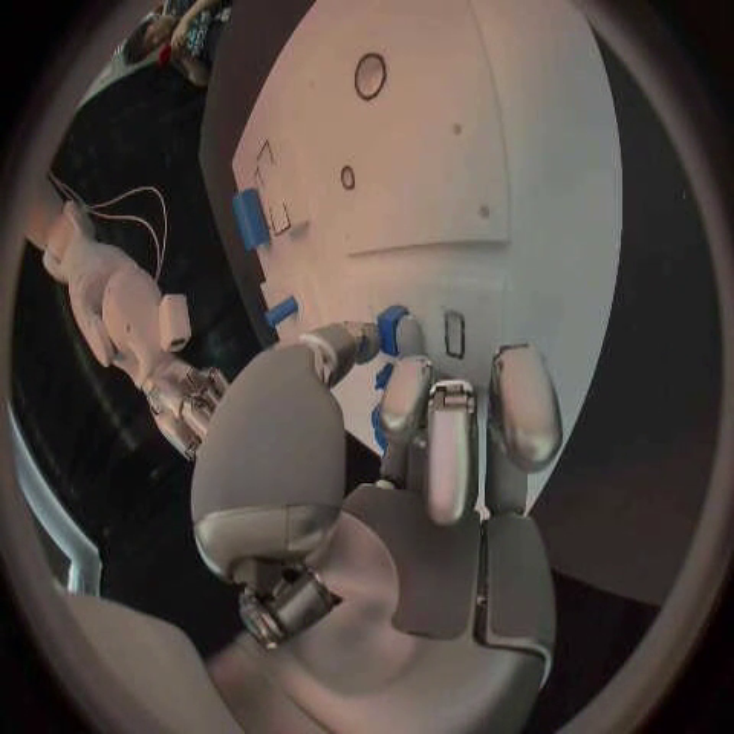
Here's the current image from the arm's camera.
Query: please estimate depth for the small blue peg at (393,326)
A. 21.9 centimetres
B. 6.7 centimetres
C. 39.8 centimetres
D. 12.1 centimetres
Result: D. 12.1 centimetres
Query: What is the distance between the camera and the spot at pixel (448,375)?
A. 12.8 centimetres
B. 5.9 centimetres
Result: A. 12.8 centimetres
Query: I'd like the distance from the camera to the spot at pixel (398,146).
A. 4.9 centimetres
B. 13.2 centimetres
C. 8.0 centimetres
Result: C. 8.0 centimetres
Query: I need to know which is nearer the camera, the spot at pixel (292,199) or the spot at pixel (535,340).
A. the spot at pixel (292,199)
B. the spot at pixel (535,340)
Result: B. the spot at pixel (535,340)
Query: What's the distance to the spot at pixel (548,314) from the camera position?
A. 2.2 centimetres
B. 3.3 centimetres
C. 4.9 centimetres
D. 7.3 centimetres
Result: D. 7.3 centimetres
